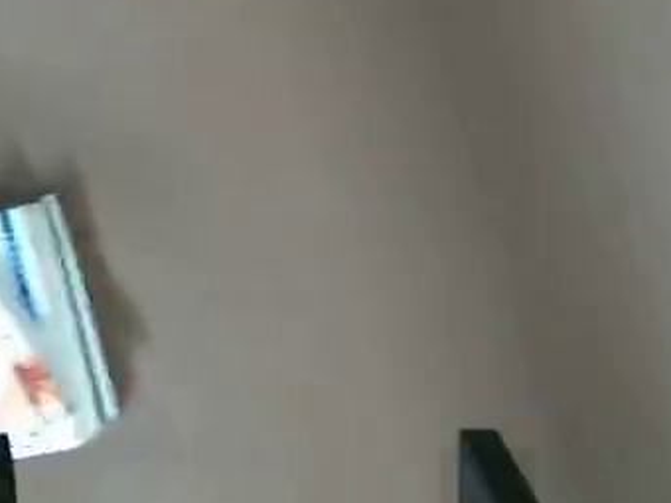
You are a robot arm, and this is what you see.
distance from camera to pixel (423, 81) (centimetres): 51.6
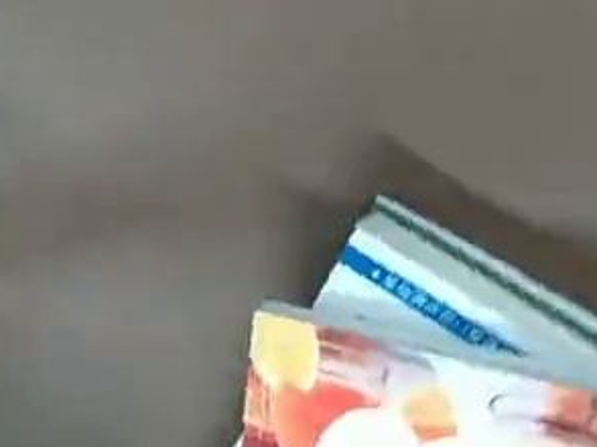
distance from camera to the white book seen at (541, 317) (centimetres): 31.6
